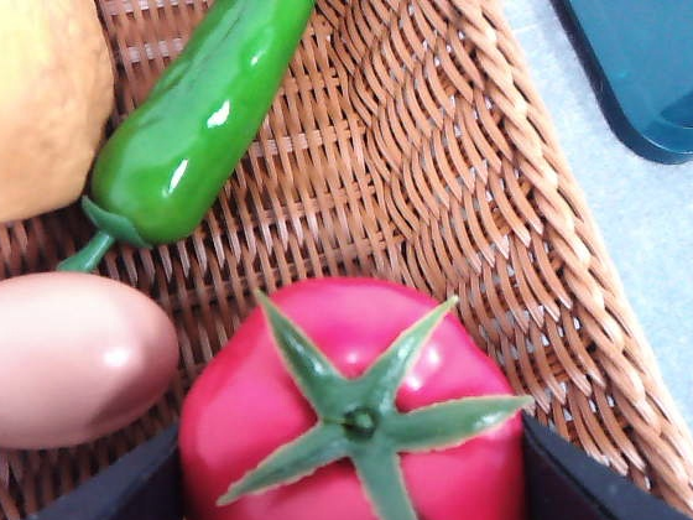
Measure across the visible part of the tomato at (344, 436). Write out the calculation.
Real span ≈ 6.7 cm
Opposite edges: (180, 436), (520, 436)
Apparent span = 520 - 180 = 340 px
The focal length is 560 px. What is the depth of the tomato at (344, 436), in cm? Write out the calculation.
Depth = focal length · real span / apparent span = 560 · 6.7 / 340 = 11.0 cm
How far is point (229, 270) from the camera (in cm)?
18.2
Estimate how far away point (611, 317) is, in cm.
13.4
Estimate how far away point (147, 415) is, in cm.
16.9
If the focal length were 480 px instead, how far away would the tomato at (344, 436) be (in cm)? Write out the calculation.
Depth = focal length · real span / apparent span = 480 · 6.7 / 340 = 9.5 cm
